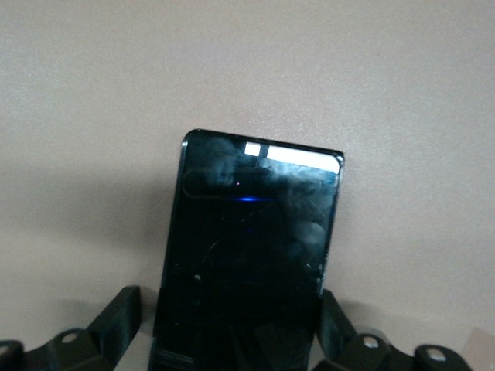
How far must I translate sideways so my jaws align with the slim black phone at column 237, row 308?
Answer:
0.005 meters right
